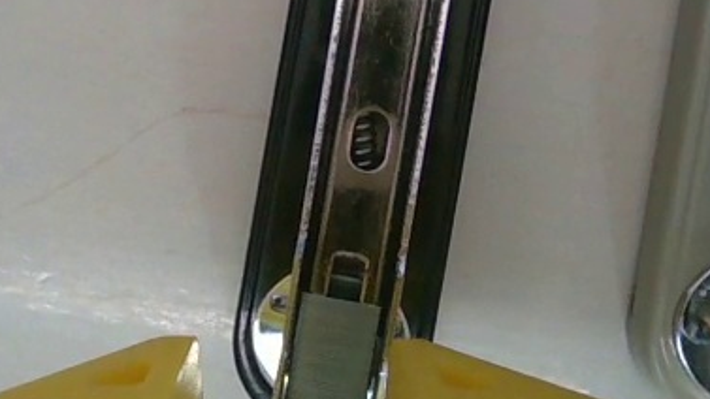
**distance camera the staples @ (338,390)
In inches, please.**
4.3 inches

**Find the gripper displacement, left-right and up-down in the camera view, that aligns it with the staples @ (338,390). In inches, please.**
Right: 0.3 inches, down: 0.5 inches

